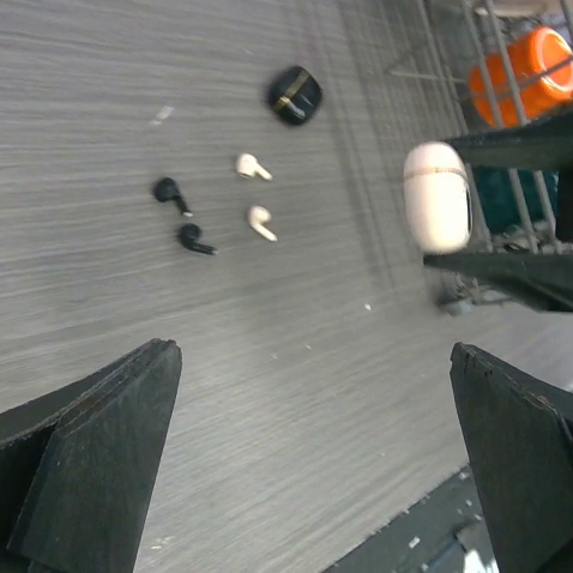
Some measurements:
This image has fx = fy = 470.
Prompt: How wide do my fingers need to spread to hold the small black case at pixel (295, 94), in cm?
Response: Probably around 4.4 centimetres.

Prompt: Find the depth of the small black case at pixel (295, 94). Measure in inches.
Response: About 16.0 inches from the camera.

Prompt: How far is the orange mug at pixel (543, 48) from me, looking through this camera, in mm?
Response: 503 millimetres.

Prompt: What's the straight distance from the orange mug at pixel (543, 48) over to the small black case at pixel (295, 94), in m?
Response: approx 0.293 metres

